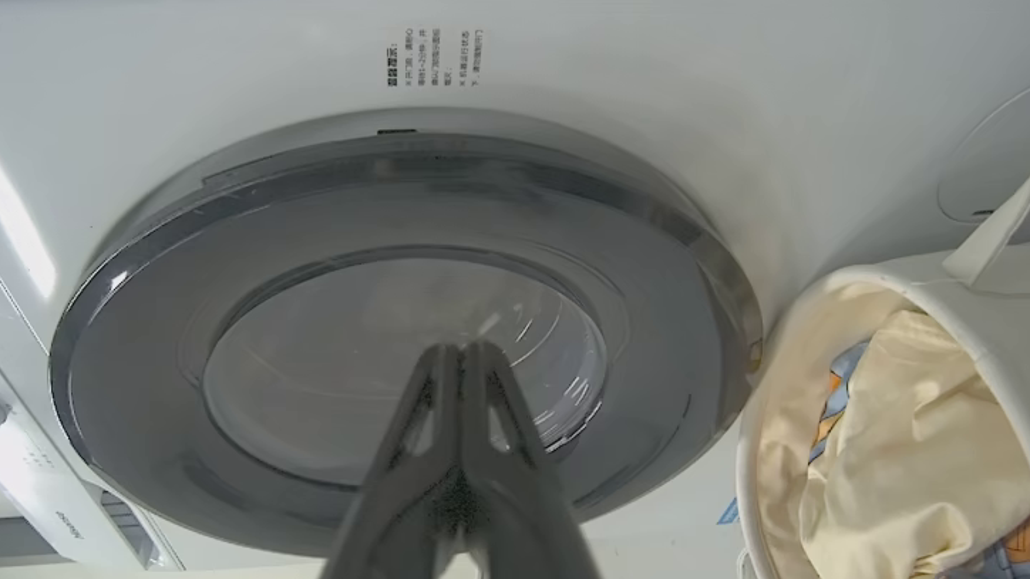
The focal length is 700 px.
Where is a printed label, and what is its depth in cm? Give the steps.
Position in the image: (433, 51)
Edge pixels: (384, 56), (484, 56)
Apparent size = 484 - 384 = 100 px
Actual size ≈ 4.9 cm
Distance = focal length × actual size / apparent size = 700 × 4.9 / 100 = 34.3 cm
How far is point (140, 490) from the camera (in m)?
0.524
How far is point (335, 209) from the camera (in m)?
0.356
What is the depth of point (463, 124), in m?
0.355
